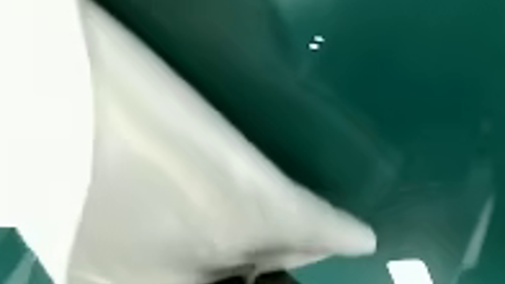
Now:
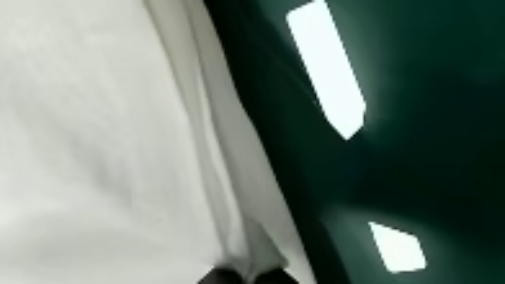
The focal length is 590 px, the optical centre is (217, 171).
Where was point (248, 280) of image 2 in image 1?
on the gripper
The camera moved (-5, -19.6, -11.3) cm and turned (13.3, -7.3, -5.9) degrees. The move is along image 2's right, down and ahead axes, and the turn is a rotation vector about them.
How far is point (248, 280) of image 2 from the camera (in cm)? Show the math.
Match in image 1: it moves with the camera, so can't triangulate
Depth ~ 14.7 cm
